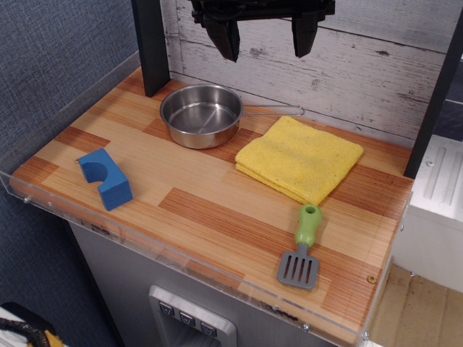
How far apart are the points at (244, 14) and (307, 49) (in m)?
0.056
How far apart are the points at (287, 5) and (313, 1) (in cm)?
2.0
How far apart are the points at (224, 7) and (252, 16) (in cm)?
2.1
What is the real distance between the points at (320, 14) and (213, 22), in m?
0.075
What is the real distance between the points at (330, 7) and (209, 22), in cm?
8.5
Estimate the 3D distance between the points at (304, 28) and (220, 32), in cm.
6.1
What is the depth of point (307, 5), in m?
0.301
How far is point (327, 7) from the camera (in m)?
0.303
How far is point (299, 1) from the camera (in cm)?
30.8
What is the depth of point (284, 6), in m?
0.309
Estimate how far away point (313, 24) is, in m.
0.307
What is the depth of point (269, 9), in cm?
31.1
